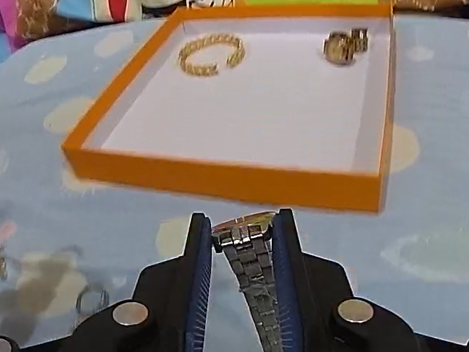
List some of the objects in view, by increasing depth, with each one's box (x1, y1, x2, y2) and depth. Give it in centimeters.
orange box lid: [61, 4, 395, 212], 24.1 cm
gold earring: [323, 31, 356, 66], 34.8 cm

